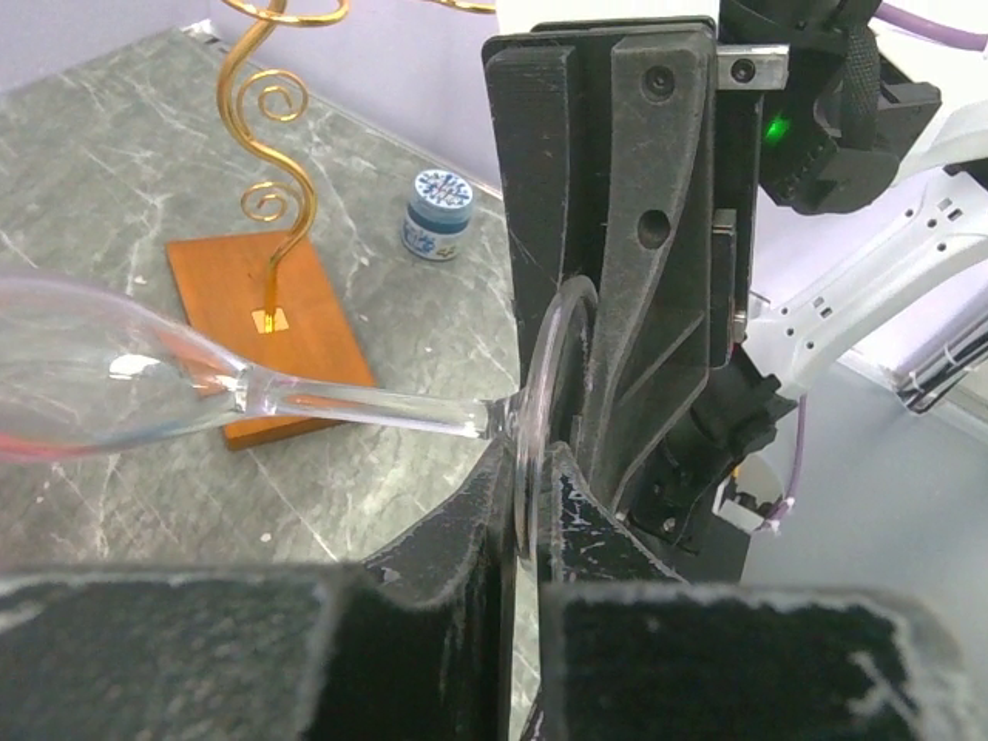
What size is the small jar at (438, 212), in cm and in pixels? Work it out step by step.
True size ≈ 9.2 cm
Edge pixels: (426, 259), (450, 171)
Size in pixels = √((450 − 426)² + (259 − 171)²) = 91 px
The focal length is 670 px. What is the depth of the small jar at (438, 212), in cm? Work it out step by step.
Depth = focal length × true size ÷ size in pixels = 670 × 9.2 ÷ 91 = 67.7 cm
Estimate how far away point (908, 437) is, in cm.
77.9
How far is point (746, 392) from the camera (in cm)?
52.2
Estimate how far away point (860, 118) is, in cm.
25.7
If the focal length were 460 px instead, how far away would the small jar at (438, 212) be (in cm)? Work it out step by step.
Depth = focal length × true size ÷ size in pixels = 460 × 9.2 ÷ 91 = 46.5 cm
